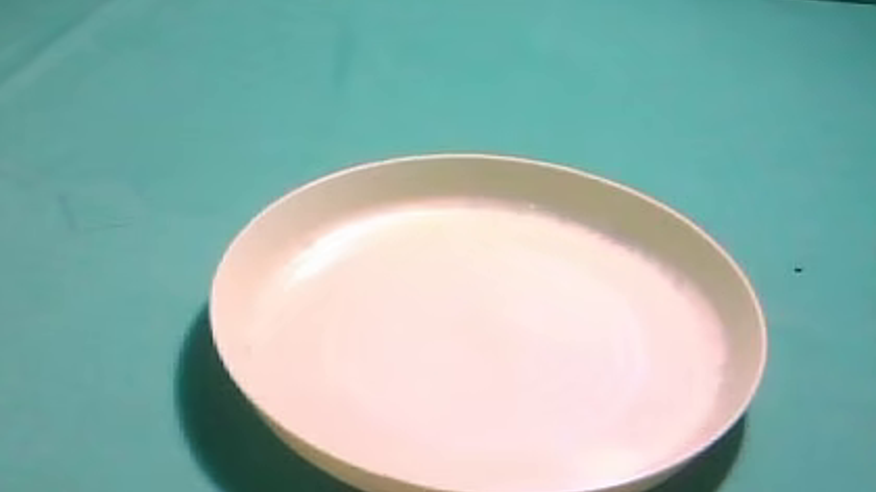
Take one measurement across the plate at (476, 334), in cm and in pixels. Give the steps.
Real size ≈ 17.8 cm
Edges: (211, 290), (758, 381)
Apparent size = √((758 − 211)² + (381 − 290)²) = 555 px
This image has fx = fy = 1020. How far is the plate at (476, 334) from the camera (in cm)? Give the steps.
Distance = focal length × real size / apparent size = 1020 × 17.8 / 555 = 32.7 cm
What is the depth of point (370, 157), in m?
0.460
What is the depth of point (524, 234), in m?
0.411
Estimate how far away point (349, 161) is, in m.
0.455
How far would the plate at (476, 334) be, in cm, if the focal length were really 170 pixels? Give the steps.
Distance = focal length × real size / apparent size = 170 × 17.8 / 555 = 5.5 cm
